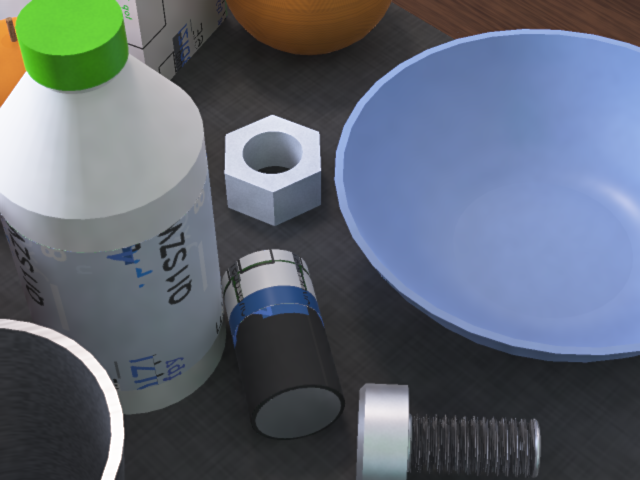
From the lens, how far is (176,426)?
1.383ft

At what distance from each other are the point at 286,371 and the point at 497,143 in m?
0.157

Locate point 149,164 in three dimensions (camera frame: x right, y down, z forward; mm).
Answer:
(-50, -22, 349)

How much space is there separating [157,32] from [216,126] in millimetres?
48

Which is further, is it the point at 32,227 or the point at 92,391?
the point at 32,227

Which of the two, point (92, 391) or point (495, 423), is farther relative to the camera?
point (495, 423)

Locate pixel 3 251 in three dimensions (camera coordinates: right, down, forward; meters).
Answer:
(-0.127, 0.005, 0.475)

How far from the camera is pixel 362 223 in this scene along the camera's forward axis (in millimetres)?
437

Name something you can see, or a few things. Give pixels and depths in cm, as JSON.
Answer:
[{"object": "nut", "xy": [268, 151], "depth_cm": 49.9}, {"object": "bolt", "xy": [437, 442], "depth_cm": 38.8}]

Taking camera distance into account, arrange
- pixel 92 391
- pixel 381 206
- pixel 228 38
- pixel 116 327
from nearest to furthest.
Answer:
1. pixel 92 391
2. pixel 116 327
3. pixel 381 206
4. pixel 228 38

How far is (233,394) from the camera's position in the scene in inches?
16.93

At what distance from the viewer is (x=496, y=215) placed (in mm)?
481

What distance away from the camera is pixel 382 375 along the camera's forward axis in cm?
43.5

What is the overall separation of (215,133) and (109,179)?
178 millimetres

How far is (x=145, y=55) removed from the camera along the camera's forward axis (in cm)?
51.3

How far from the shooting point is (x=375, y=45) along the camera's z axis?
0.557 meters

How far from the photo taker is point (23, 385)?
0.341 meters

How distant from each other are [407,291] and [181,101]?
0.100m
